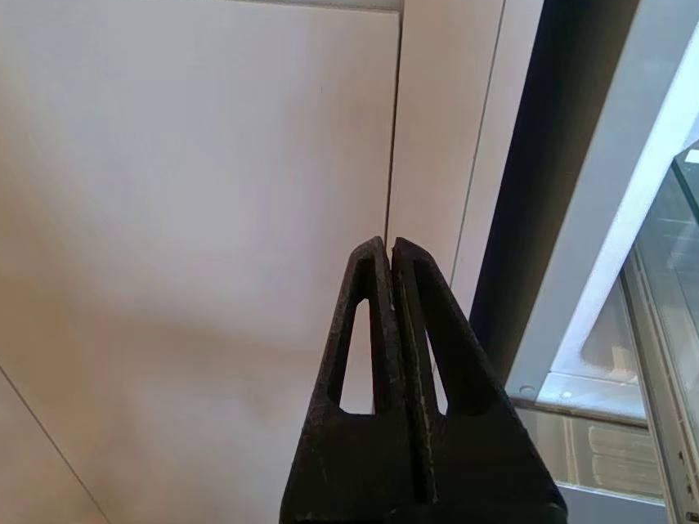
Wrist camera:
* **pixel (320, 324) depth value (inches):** 17
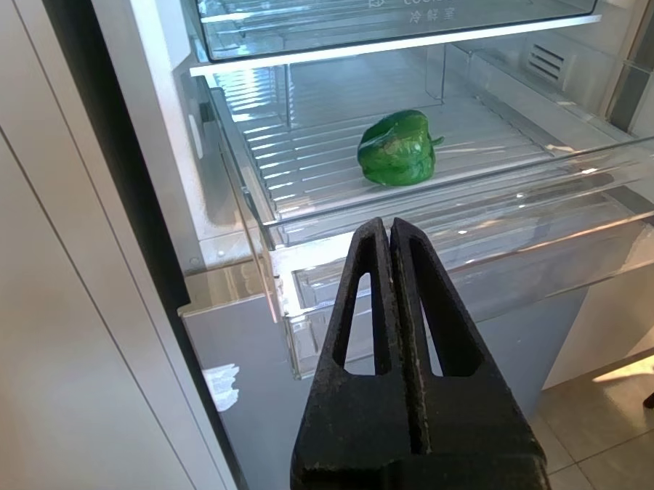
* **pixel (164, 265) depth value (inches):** 22
